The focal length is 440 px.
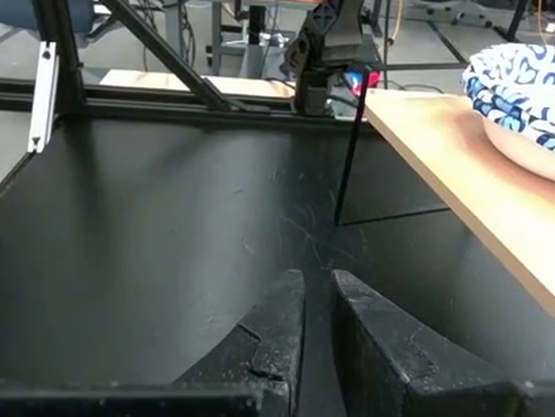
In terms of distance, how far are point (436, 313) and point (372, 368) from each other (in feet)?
1.197

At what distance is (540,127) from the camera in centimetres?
28.3

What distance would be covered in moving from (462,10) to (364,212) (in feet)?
16.624

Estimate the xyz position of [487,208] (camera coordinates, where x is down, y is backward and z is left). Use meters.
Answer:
(0.000, -0.289, -0.140)

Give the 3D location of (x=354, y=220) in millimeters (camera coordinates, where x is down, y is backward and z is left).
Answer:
(14, -510, -90)

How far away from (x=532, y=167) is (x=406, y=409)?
1.009 ft

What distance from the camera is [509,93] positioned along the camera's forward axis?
0.300m

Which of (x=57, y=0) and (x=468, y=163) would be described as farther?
(x=57, y=0)

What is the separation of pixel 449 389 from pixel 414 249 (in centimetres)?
44.4

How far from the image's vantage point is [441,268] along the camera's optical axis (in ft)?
1.493

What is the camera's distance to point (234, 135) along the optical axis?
0.652 meters

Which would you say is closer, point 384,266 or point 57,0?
point 384,266

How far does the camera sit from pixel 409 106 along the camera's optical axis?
41.6 cm

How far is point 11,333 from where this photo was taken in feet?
1.170

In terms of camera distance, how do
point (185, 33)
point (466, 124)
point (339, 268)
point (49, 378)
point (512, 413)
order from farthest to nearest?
point (185, 33) > point (339, 268) > point (466, 124) > point (49, 378) > point (512, 413)

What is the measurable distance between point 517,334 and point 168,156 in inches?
17.77

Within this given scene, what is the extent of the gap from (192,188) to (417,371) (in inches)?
19.44

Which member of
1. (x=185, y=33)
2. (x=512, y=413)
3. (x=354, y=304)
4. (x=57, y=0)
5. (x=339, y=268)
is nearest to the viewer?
(x=512, y=413)

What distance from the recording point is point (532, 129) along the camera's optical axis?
0.288 m

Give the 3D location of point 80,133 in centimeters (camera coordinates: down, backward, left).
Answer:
(-10.4, -62.4, 27.5)

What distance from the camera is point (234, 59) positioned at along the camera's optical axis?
276.6 cm

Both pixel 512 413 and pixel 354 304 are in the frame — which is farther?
pixel 354 304

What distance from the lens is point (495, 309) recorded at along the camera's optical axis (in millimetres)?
415
